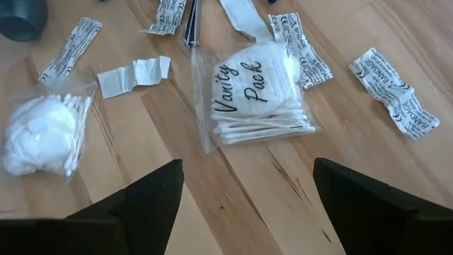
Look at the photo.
Q: Where does the cotton sachet seen at x=42, y=134 sit, left or right, with respect to the gripper?
A: Left.
Q: Along the approach vector, what's the offset from the TCP to the cotton sachet seen at x=42, y=134, in inches?
A: 3.7 in.
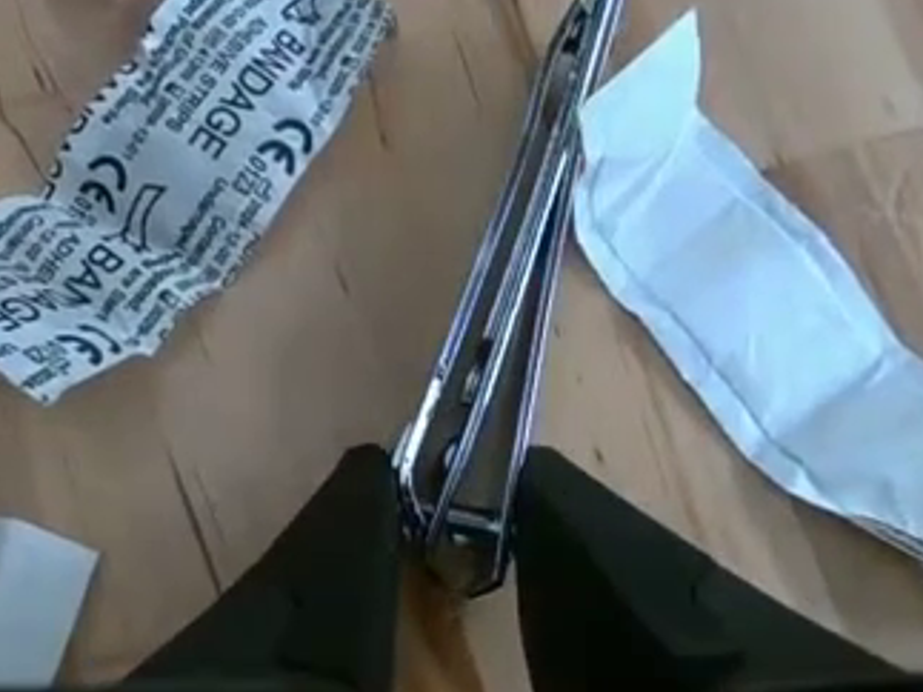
Q: Where does the white sachet sit, left or right, with respect to the gripper?
A: Right.
Q: Along the approach vector, what's the offset from the TCP to the white sachet, in inches?
A: 0.5 in.
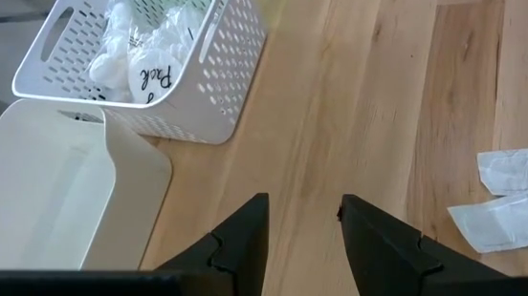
Q: Where does the white basket seen at x=165, y=55 sit, left or right, with respect to the gripper?
A: Left.
Q: Along the approach vector, what's the offset from the TCP to the white basket seen at x=165, y=55, in inches?
A: 6.6 in.
